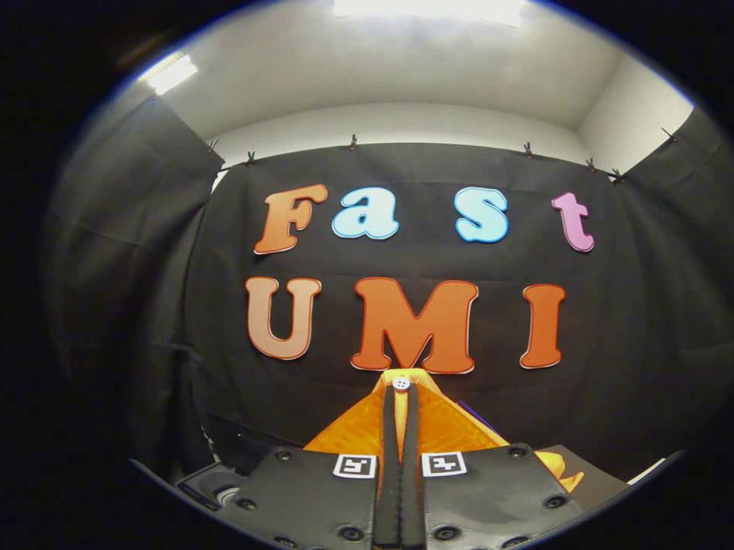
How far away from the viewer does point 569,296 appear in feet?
2.098

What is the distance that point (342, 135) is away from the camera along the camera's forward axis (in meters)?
1.458

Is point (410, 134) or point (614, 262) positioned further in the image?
point (410, 134)

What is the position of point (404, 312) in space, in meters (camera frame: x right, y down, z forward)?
(0.111, 0.129, 0.729)

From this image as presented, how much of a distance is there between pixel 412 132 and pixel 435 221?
1036 millimetres

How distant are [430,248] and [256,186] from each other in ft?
2.783

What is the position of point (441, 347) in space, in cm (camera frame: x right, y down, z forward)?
(21.4, 24.5, 67.9)

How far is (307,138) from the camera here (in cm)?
151.3

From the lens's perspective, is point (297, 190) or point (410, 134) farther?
point (410, 134)

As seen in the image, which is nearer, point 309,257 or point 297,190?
point 309,257

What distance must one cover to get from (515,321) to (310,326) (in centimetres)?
65.4

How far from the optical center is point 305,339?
0.781m

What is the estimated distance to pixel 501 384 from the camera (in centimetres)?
61.3

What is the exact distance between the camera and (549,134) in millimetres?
1228

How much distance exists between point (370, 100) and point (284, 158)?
114.2 cm

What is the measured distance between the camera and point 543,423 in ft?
1.747

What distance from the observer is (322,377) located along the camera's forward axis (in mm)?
740

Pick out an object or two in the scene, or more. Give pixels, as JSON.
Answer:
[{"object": "small white button", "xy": [401, 383]}, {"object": "orange garment", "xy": [443, 428]}]
